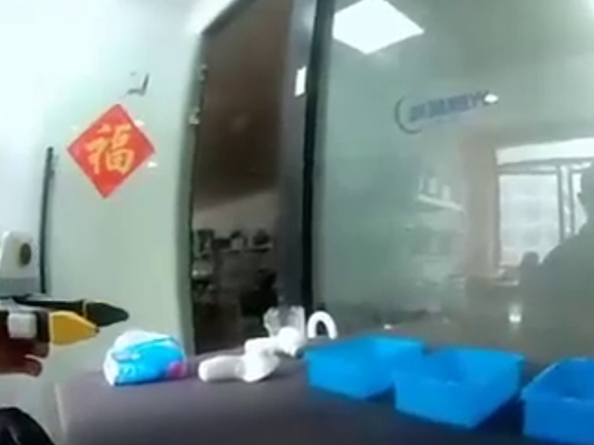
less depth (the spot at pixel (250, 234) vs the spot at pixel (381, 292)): The spot at pixel (381, 292).
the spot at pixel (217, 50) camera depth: 1884 millimeters.
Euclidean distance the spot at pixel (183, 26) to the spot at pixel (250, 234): 1326 millimeters.
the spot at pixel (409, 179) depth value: 847 millimeters.
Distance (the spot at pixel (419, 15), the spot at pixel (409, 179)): 440 millimeters.
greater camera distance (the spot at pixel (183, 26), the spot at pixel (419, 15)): The spot at pixel (183, 26).
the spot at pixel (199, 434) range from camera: 374 millimeters.
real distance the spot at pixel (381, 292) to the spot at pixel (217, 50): 1605 millimeters.
